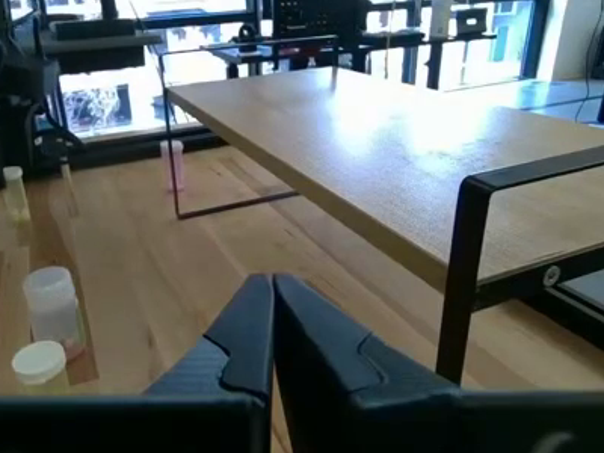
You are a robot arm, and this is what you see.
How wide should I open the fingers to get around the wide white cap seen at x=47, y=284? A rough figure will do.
about 3 centimeters

